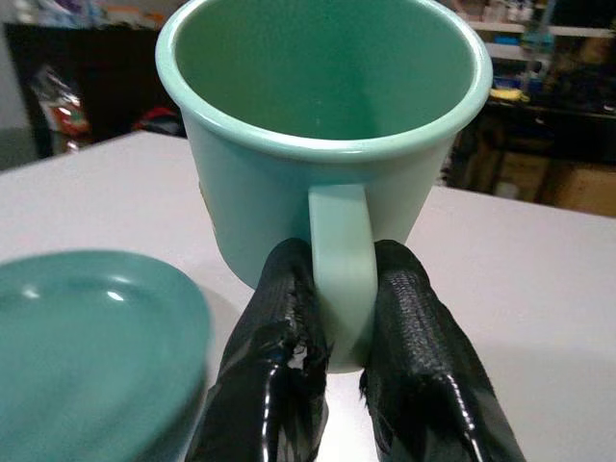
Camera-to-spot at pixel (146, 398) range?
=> about 8.8 inches
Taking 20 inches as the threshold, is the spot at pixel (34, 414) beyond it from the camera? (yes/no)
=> no
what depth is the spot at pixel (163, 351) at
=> about 10.1 inches
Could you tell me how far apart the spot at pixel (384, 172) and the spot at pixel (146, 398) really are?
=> about 8.3 inches
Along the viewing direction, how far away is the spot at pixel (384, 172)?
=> about 3.3 inches
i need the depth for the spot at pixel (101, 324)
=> about 11.0 inches
